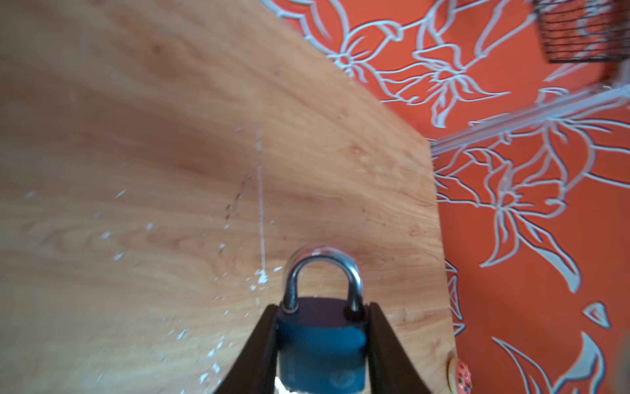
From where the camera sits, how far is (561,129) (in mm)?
541

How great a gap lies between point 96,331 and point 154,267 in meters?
0.049

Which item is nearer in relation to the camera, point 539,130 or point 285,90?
point 285,90

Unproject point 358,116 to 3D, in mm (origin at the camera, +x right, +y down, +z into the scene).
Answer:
(78, -138, 449)

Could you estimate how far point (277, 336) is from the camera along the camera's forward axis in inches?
3.33

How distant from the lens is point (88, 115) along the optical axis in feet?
0.586

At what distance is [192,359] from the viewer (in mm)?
194

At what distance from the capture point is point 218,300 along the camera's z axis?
0.216 metres

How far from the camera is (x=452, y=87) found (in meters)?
0.519

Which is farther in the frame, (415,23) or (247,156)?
(415,23)

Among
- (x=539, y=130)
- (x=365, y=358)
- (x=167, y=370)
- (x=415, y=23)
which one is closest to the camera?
(x=365, y=358)

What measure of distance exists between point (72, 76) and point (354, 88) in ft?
1.335

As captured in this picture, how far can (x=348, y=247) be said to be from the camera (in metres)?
0.355

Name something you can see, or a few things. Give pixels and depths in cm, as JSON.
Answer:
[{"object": "blue padlock", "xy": [320, 340], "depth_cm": 8.2}]

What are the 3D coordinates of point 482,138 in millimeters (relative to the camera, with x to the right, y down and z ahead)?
(486, -142, 662)

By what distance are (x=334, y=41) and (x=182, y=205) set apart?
37.9cm

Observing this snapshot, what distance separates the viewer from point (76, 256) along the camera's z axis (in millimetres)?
160

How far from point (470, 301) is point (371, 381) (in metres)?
0.695
